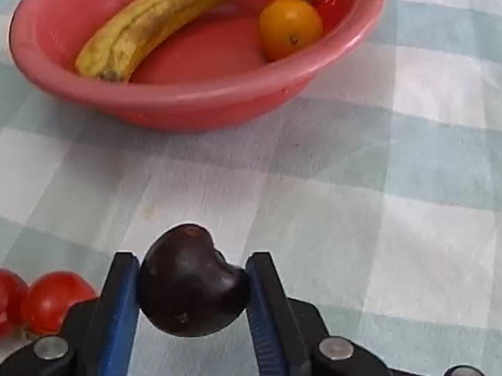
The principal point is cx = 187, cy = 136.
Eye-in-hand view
Please state where the banana is relative to the camera as three numbers (x, y, z) in centimeters, using axes x right, y down, z forward.
Answer: (-0.5, -8.8, 25.7)
What are the coordinates, in centimeters, of the dark cherry in a camera-centered frame with axes x right, y down, z forward?
Answer: (0.1, 3.2, 10.8)
